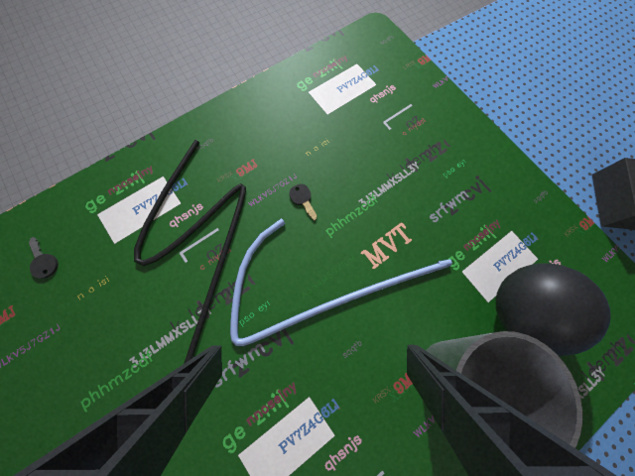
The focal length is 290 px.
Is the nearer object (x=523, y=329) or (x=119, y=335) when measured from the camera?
(x=523, y=329)

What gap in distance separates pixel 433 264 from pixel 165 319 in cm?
23.0

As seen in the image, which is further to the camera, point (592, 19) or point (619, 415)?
point (592, 19)

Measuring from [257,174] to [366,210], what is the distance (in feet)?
0.352

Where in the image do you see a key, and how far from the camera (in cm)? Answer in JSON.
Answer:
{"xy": [303, 198], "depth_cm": 26.7}

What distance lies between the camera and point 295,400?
0.741ft

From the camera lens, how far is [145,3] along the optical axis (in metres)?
1.424

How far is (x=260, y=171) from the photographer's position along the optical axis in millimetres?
276

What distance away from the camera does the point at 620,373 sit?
24.0 cm

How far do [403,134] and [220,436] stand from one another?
306 mm

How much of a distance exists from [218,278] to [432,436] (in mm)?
207

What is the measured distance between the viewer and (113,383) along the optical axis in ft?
0.736

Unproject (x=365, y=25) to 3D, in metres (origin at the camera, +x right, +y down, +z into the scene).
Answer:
(0.054, -0.239, 0.329)

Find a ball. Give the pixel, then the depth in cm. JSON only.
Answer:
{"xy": [554, 307], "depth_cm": 19.1}

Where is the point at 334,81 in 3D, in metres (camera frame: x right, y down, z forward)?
(0.018, -0.163, 0.307)

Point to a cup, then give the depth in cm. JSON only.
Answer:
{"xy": [519, 377], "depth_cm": 19.5}

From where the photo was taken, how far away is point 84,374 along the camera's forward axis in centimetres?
22.5

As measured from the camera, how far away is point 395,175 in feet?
0.921

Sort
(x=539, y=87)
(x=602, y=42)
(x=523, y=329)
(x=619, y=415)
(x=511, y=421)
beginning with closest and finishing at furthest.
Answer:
(x=511, y=421), (x=523, y=329), (x=619, y=415), (x=539, y=87), (x=602, y=42)

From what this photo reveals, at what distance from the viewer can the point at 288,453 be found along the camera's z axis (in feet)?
0.710
